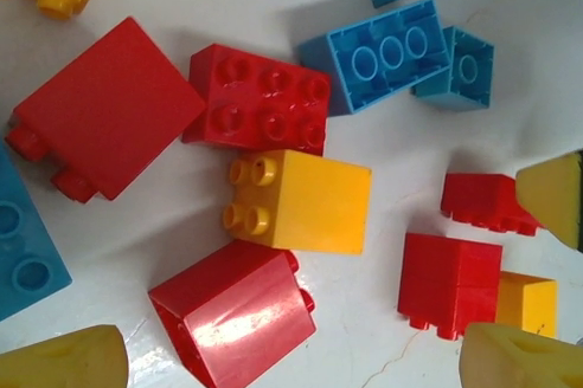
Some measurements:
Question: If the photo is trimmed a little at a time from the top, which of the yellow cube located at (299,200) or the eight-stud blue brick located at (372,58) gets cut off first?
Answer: the eight-stud blue brick

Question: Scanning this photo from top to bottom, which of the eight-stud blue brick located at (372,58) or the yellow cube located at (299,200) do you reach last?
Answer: the yellow cube

